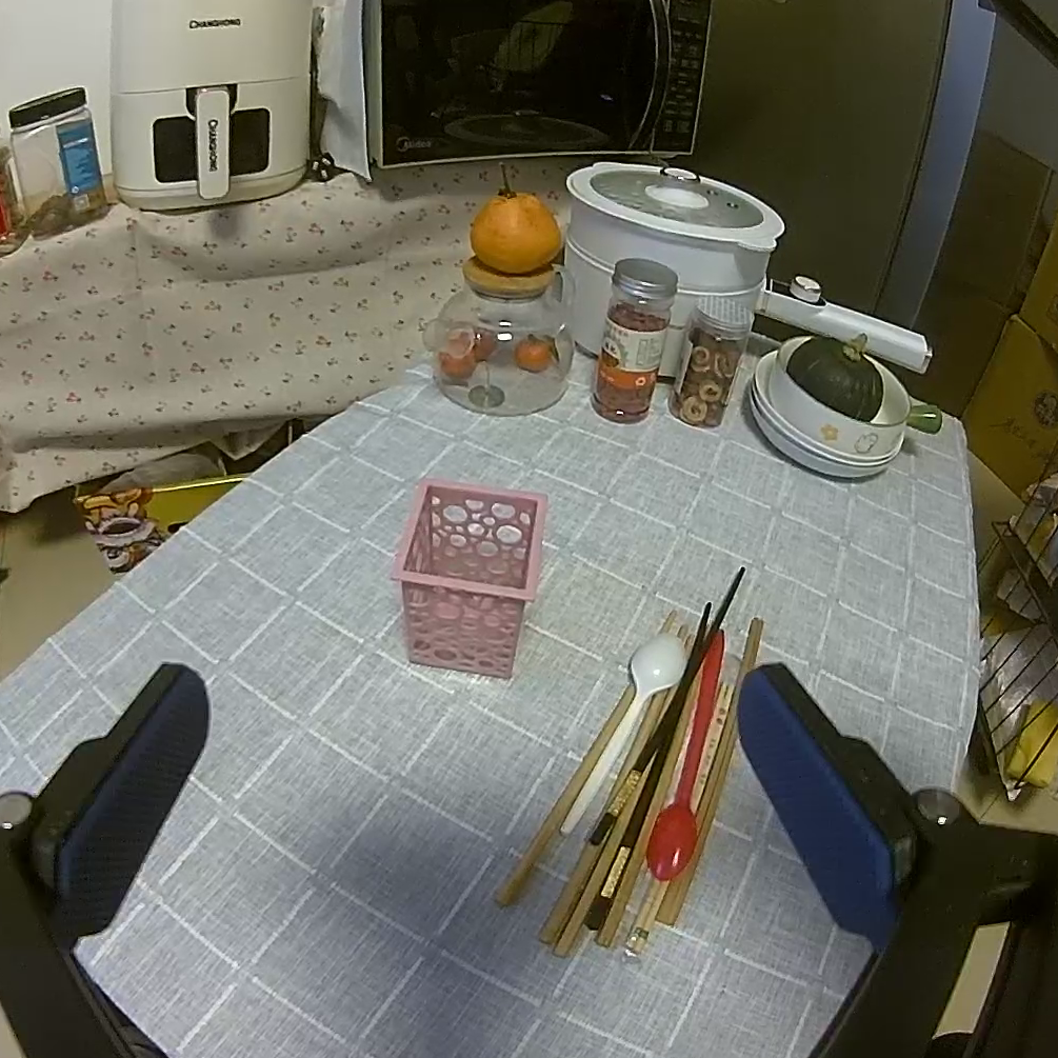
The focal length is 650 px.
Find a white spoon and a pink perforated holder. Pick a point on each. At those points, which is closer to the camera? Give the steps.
White spoon: pixel (659, 661), depth ≈ 40.0 cm
Pink perforated holder: pixel (473, 609), depth ≈ 35.3 cm
Depths: 35.3 < 40.0
Answer: pink perforated holder
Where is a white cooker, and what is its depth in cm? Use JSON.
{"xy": [712, 233], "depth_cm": 53.4}
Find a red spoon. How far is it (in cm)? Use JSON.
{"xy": [671, 846], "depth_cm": 30.7}
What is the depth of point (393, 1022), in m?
0.243
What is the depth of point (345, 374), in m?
0.778
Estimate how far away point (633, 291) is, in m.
0.520
